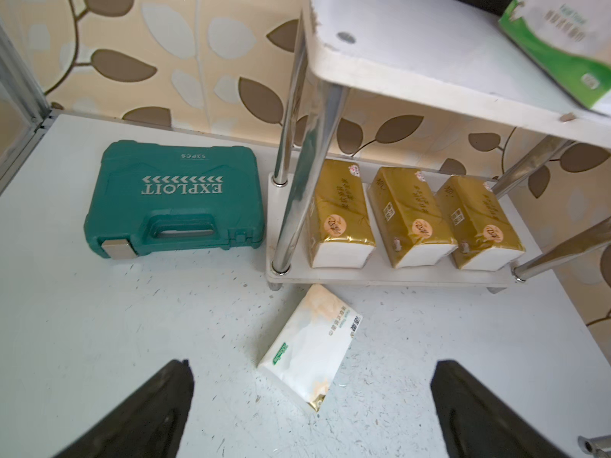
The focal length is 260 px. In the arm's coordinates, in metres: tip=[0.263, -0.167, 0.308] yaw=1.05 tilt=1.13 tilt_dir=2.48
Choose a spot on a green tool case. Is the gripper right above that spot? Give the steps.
Green tool case: pixel (175, 197)
Going straight down, the gripper lands at: (247, 413)
Error right in the picture ≈ -0.152 m
Error up in the picture ≈ 0.260 m
Picture right, in the arm's axes = (cos(yaw), sin(yaw)) = (cos(1.05), sin(1.05)) = (0.498, 0.867)
Picture up, in the arm's axes = (-sin(yaw), cos(yaw)) = (-0.867, 0.498)
Move = error right · picture right + error up · picture up = -0.152 · (0.498, 0.867) + 0.260 · (-0.867, 0.498) = (-0.301, -0.002) m
Goal = tip + move = (0.263, -0.167) + (-0.301, -0.002) = (-0.038, -0.169) m
Distance to move = √((-0.301)² + (-0.002)²) = 0.301 m
Lined up (within 0.02 m)? 0.301 ≥ 0.02, so no
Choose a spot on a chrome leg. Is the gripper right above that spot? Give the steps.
Chrome leg: pixel (328, 102)
Going straight down, the gripper lands at: (247, 413)
Error right in the picture ≈ 0.005 m
Error up in the picture ≈ 0.147 m
Picture right, in the arm's axes = (cos(yaw), sin(yaw)) = (cos(1.05), sin(1.05)) = (0.498, 0.867)
Picture up, in the arm's axes = (-sin(yaw), cos(yaw)) = (-0.867, 0.498)
Move = error right · picture right + error up · picture up = 0.005 · (0.498, 0.867) + 0.147 · (-0.867, 0.498) = (-0.125, 0.078) m
Goal = tip + move = (0.263, -0.167) + (-0.125, 0.078) = (0.138, -0.089) m
Distance to move = √((-0.125)² + 0.078²) = 0.147 m
Lined up (within 0.02 m)? 0.147 ≥ 0.02, so no
